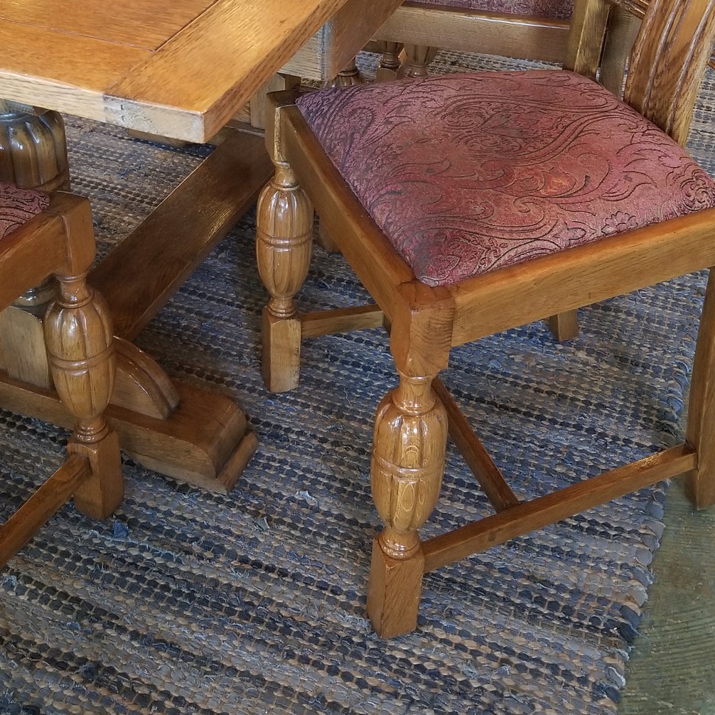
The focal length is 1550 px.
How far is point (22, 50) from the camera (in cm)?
160.7
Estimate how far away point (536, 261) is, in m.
1.844
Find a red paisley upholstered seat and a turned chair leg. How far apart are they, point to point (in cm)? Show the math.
Red paisley upholstered seat: at (502, 166), depth ≈ 192.4 cm
Turned chair leg: at (404, 498), depth ≈ 188.5 cm
Difference in the image plane ≈ 42.3 cm
Depth difference = 192.4 - 188.5 = 3.9 cm
Distance = sqrt(difference in the image plane^2 + depth difference^2) = sqrt(42.3^2 + 3.9^2) = 42.5 cm
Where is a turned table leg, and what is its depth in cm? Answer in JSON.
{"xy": [128, 296], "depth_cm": 232.6}
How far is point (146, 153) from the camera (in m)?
2.865
